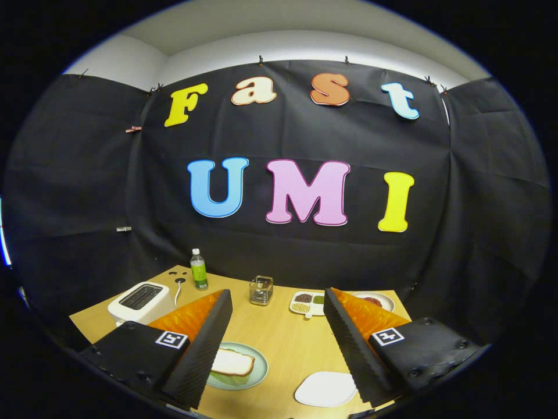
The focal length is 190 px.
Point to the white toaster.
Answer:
(142, 300)

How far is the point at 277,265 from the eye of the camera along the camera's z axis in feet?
2.769

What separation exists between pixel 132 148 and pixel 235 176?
0.860 metres

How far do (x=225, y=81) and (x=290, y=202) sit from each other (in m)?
0.920

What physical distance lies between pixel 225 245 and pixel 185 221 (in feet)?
0.912

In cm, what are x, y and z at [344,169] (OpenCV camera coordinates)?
(27.8, -19.7, 76.6)

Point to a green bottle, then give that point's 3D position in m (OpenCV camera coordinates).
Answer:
[198,269], at (-0.341, 0.288, 0.717)

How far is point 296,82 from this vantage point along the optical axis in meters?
0.779

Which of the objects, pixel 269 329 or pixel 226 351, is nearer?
pixel 226 351

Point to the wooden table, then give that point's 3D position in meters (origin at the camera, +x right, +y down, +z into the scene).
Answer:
(285,343), at (0.019, 0.445, 0.425)

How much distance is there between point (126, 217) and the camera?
3.115ft

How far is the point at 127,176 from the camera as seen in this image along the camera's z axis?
949 mm

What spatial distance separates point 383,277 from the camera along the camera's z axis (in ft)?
2.472

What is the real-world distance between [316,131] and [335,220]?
461 millimetres

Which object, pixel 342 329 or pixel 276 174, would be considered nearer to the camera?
pixel 342 329

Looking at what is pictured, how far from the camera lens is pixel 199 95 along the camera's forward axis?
0.885 metres

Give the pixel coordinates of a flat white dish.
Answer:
(325, 389)

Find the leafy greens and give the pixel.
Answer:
[318, 299]

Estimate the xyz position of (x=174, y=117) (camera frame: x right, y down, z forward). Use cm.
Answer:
(-64.3, -65.9, 92.3)

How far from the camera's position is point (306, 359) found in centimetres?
34.7

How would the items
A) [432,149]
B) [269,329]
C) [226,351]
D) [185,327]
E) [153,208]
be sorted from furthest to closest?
1. [153,208]
2. [432,149]
3. [269,329]
4. [226,351]
5. [185,327]

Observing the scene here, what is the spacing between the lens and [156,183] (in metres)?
0.964

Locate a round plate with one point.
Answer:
[376,300]
